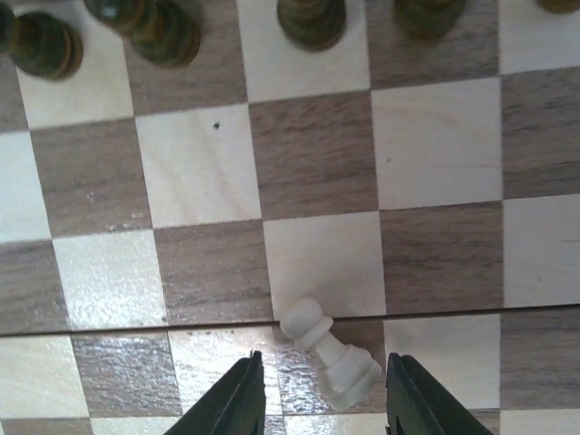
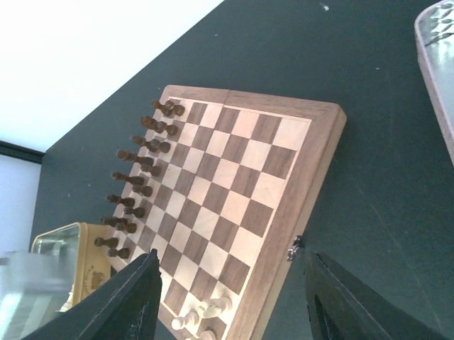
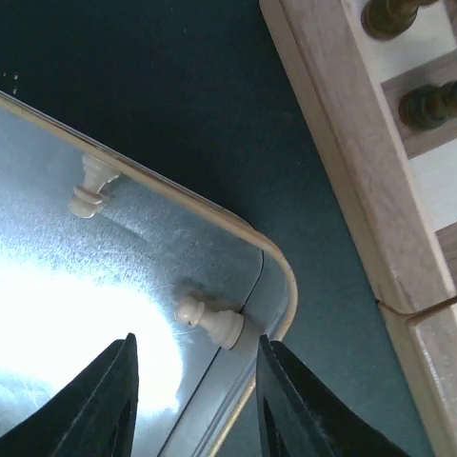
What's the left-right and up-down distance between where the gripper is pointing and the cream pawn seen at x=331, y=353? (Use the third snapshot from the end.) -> 0.2 cm right, 0.3 cm up
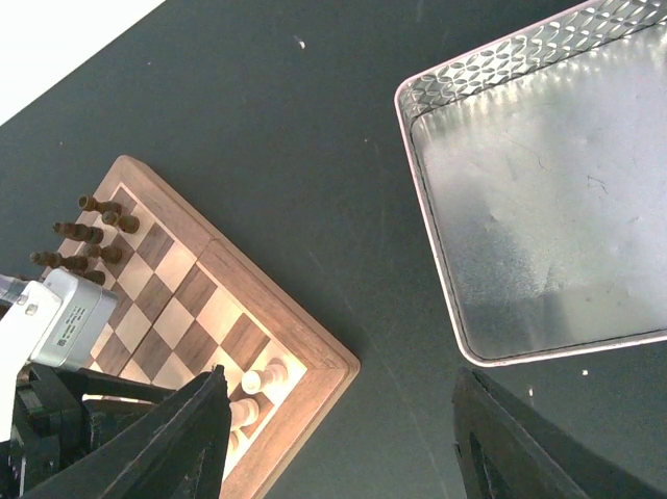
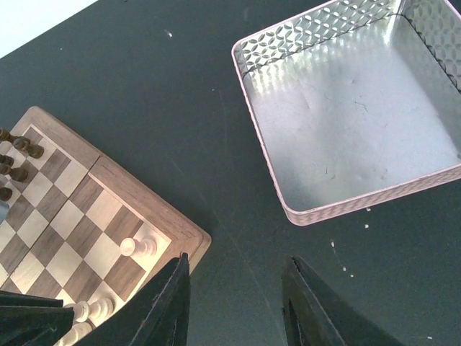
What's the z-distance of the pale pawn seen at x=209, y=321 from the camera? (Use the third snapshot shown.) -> 15.7 cm
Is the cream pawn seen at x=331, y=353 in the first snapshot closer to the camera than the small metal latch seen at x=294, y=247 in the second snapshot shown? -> Yes
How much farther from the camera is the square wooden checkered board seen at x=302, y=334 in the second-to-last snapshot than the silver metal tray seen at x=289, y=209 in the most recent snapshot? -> 7.0 cm
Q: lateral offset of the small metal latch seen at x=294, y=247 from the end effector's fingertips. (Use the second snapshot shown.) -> 6.1 cm right
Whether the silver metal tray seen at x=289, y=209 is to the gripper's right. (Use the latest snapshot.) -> Yes
